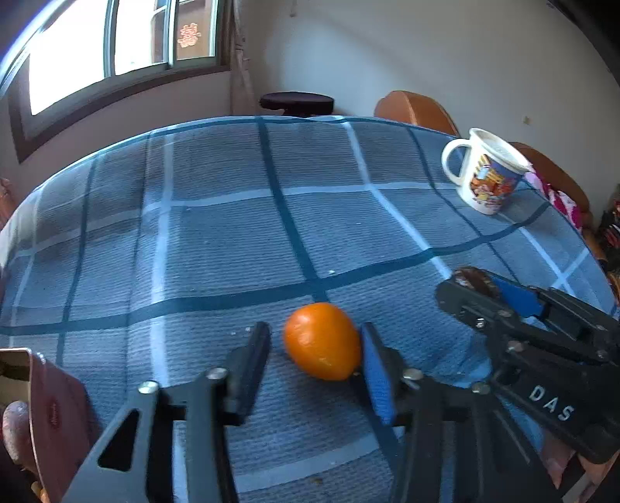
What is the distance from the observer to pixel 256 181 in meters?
0.214

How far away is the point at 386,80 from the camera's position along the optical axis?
1.645 m

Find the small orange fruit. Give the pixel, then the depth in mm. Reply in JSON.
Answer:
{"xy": [322, 341], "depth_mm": 102}

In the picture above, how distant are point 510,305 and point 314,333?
5.20 inches

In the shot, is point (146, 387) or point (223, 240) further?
point (223, 240)

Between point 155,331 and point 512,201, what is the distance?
45.7cm

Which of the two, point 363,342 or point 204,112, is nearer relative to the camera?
point 363,342

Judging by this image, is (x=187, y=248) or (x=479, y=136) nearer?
(x=187, y=248)

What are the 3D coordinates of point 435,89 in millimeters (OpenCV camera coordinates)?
(1182, -1699, 1574)

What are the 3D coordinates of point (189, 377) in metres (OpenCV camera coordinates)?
(-0.065, 0.059, 0.104)

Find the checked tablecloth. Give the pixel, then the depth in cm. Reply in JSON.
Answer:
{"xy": [233, 232], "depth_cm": 17.7}

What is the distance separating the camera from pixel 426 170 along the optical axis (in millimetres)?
280

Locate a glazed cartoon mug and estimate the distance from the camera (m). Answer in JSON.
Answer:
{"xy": [486, 174], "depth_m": 0.223}

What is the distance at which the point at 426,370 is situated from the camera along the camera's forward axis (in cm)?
12.1

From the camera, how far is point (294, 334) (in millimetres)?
105

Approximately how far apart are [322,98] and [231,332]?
2.116 meters

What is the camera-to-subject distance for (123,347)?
0.108 metres

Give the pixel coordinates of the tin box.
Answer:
(47,406)

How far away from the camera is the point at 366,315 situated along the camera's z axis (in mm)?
146

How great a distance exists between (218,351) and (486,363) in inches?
6.74

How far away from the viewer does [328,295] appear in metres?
0.155
